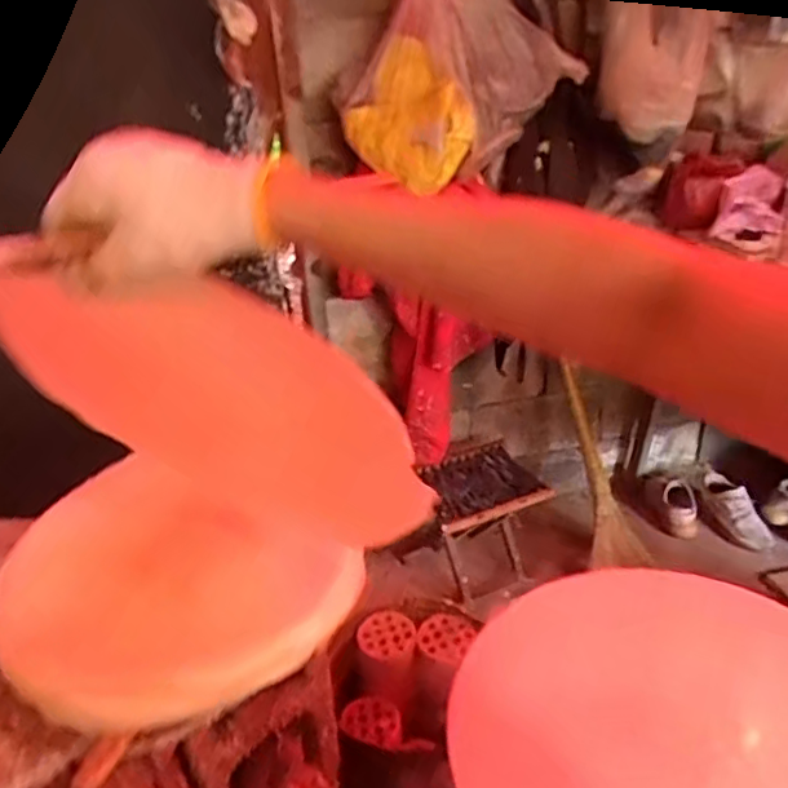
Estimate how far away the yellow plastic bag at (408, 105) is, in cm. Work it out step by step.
Endpoints: (442, 66), (374, 172)
Actual span ≈ 24.4 cm
Span in pixels = √((442 − 374)² + (172 − 66)²) = 126 px
Focal length ≈ 720 px
Distance from the camera = focal length × actual span ÷ span in pixels = 720 × 24.4 ÷ 126 = 139.4 cm
